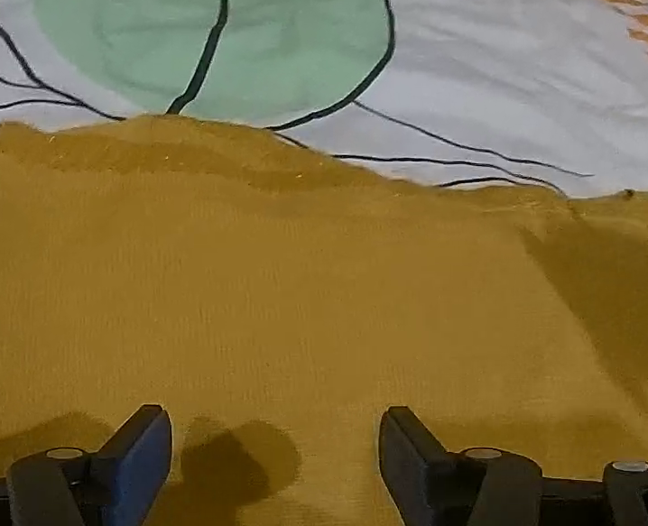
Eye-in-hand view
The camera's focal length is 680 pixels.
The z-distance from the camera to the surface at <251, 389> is 19.0 centimetres.
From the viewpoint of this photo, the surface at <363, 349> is 21.2 centimetres away.
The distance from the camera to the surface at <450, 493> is 10.6 centimetres.
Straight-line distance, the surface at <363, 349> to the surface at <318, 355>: 1.6 centimetres.
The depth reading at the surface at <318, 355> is 20.5 centimetres.
